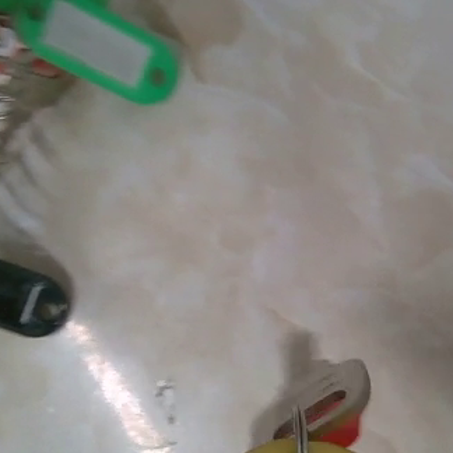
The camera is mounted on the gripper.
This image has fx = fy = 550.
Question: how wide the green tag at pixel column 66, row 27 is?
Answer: 2.1 centimetres

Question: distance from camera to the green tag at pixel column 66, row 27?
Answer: 16.1 centimetres

